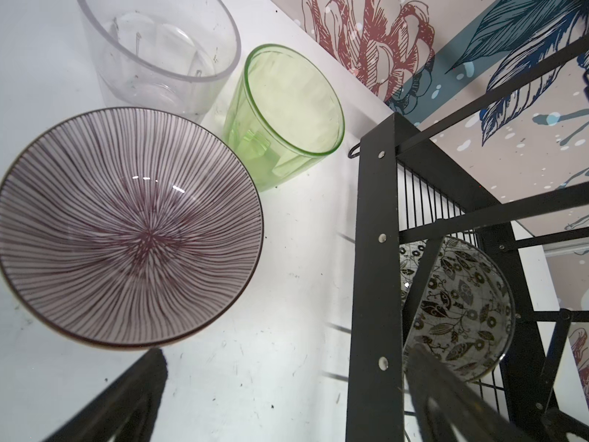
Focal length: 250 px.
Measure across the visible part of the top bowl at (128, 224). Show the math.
Physical size ~ 10.8 cm
Edges: (128, 107), (128, 346)
Apparent size = 346 - 107 = 239 px
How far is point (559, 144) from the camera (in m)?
0.486
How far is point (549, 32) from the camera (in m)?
0.354
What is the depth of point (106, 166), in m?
0.139
